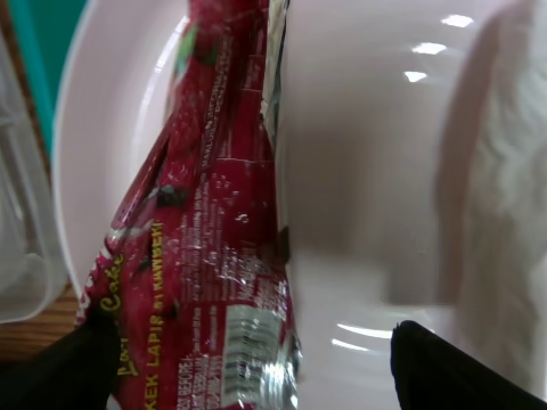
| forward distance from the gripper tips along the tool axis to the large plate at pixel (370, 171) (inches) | 0.9 |
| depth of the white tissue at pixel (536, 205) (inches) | 2.8 |
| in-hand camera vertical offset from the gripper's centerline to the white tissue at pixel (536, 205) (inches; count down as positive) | -1.6 |
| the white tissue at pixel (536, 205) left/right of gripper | right |
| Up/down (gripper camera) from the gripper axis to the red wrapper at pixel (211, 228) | up |
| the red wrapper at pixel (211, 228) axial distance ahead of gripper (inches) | 0.2 |
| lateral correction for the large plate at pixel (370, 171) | right |
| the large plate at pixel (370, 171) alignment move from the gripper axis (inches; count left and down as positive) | -1.2, -1.4 |
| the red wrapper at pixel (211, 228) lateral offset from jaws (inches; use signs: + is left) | 0.4 |
